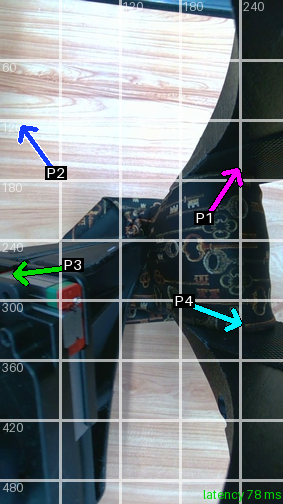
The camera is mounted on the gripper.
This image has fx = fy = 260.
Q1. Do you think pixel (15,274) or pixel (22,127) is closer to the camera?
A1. pixel (15,274)

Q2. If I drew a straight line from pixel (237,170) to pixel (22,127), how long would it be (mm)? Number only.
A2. 148

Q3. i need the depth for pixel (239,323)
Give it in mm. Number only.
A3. 93

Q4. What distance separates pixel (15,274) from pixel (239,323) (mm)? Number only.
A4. 78

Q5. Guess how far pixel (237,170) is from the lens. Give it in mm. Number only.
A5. 98

